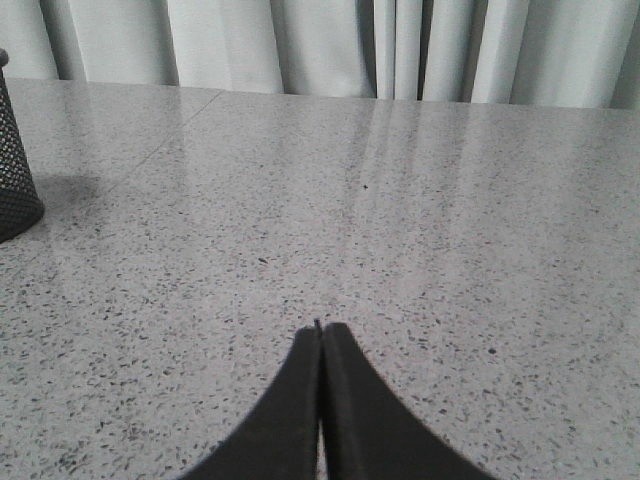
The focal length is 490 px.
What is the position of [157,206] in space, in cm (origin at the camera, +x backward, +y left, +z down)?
(-32.8, 11.1, -1.6)

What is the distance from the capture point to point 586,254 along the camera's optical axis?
288 millimetres

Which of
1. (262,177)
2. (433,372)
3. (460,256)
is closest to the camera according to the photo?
(433,372)

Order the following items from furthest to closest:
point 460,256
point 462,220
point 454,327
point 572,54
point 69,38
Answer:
point 69,38, point 572,54, point 462,220, point 460,256, point 454,327

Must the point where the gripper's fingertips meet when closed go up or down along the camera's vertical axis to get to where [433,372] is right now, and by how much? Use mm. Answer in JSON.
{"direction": "down", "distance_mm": 28}

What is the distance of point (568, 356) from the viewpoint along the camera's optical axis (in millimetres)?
215

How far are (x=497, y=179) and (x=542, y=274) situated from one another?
0.128 meters

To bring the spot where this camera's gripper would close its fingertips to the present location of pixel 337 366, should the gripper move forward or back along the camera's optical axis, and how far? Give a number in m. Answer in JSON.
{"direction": "back", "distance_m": 0.026}

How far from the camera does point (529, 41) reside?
0.579 metres

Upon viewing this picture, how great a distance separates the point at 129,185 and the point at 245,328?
18.4 cm

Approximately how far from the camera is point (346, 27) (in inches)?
23.34

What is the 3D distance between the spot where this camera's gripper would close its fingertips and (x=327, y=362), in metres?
0.025

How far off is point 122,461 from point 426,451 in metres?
0.139

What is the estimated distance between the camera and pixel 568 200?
0.350m

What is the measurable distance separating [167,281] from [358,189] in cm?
16.0

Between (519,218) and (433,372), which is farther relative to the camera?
(519,218)

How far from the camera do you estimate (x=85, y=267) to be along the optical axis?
264 millimetres

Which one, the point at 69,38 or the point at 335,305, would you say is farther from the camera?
the point at 69,38

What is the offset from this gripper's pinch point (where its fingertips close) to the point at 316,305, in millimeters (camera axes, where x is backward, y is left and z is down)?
(-123, 4, 5)

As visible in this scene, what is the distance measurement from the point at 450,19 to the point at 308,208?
0.360 m

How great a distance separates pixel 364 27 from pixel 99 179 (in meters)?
0.379

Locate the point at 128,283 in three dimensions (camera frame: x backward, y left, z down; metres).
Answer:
(-0.253, 0.100, 0.028)

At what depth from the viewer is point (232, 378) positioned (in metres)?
0.199

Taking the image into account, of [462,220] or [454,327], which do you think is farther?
[462,220]

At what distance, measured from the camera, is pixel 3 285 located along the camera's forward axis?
0.815 feet

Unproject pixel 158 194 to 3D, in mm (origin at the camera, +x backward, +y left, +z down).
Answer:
(-344, 116, -25)

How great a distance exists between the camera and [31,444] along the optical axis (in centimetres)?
17.1
